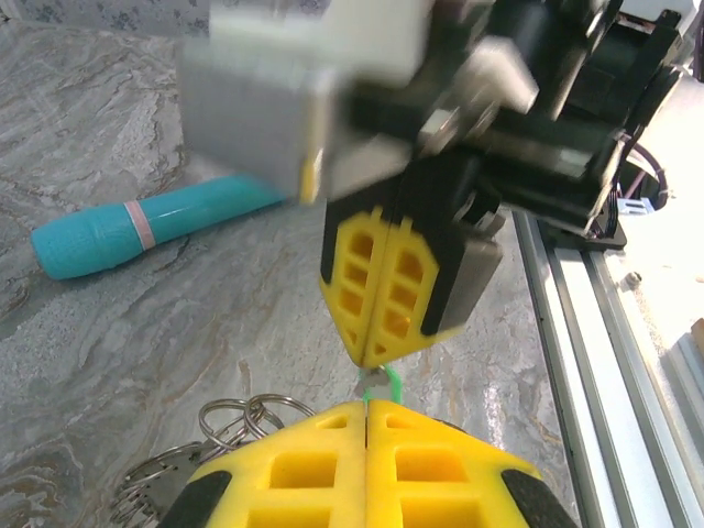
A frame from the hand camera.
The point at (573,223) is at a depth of 0.13 meters.
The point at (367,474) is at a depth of 0.06 meters.
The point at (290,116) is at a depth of 0.07 meters.
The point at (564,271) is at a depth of 0.35 meters.
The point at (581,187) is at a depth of 0.12 meters.
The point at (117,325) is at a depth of 0.29 meters.
